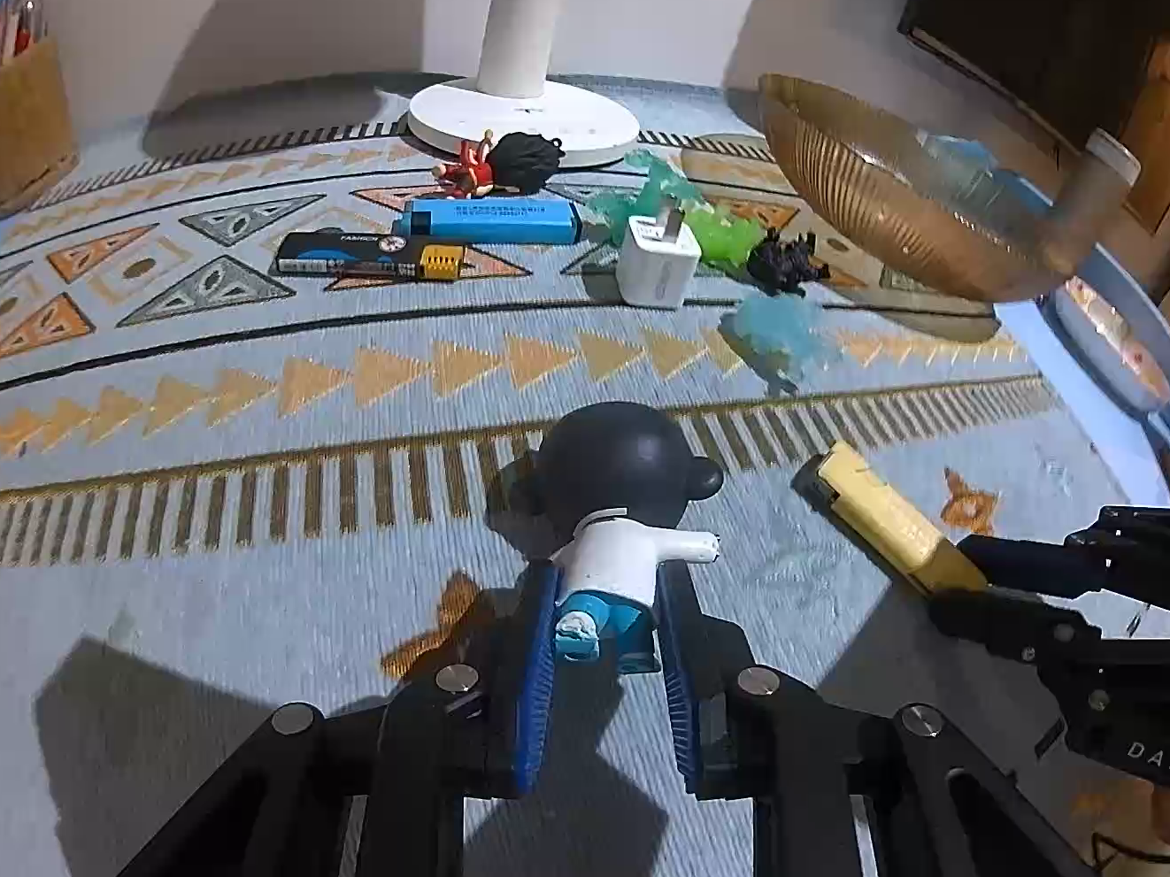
Since the black lighter at (370, 256) won't move, the white charger must go to the left in the image to meet it.
Seen from the camera, the offset of the white charger at (655, 260) from the blue lighter at (489, 222) is 0.070 m to the right, 0.025 m down and 0.018 m back.
